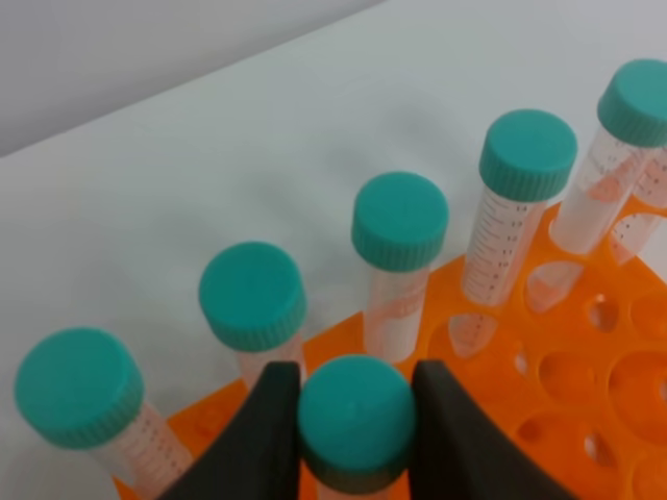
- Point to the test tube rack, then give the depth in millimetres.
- (490,389), 207 mm
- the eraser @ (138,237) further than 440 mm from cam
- There isn't an eraser in this view.
